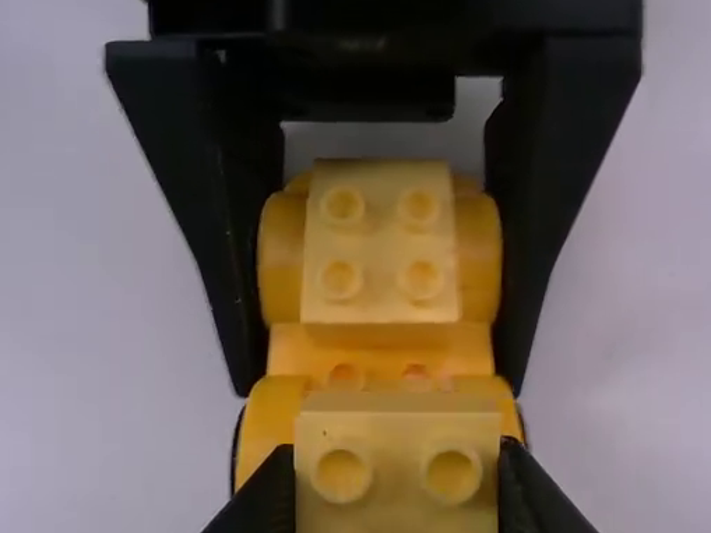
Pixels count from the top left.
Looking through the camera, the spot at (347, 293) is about 10.8 cm away.
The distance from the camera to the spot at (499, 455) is 8.4 cm.
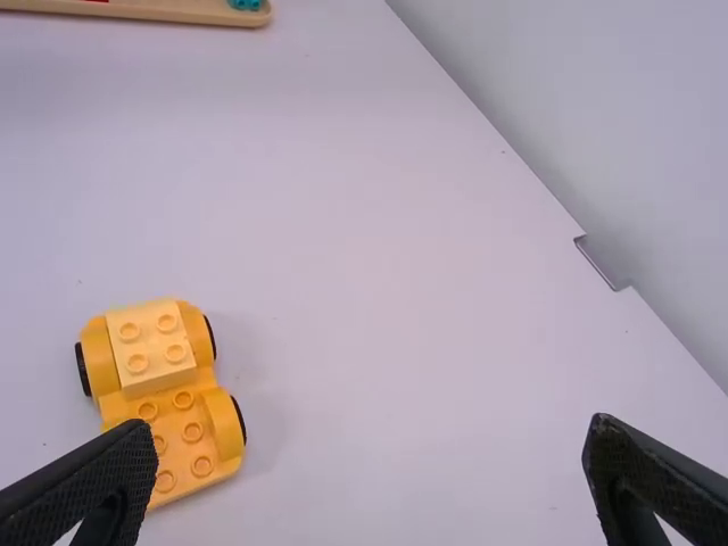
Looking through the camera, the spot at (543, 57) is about 47.6 cm away.
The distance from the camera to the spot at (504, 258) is 38.6 cm.
